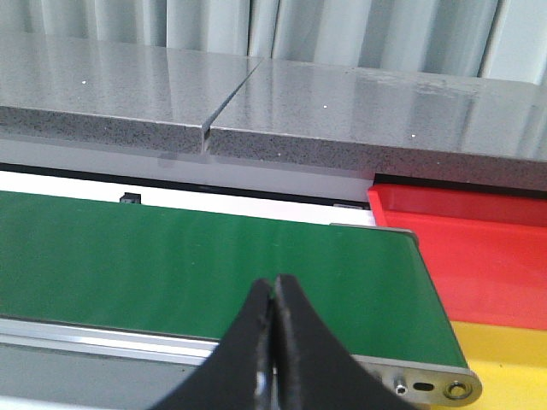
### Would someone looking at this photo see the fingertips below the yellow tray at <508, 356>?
No

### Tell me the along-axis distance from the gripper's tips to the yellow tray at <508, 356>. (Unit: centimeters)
15.9 cm

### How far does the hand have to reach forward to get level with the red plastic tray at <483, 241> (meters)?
0.343 m

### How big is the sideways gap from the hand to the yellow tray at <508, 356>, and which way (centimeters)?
Right 18.0 cm

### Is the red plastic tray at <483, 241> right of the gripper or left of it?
Right

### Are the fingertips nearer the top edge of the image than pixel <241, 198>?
No

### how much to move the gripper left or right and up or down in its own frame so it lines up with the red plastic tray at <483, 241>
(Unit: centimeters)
Right 24.8 cm and down 15.2 cm

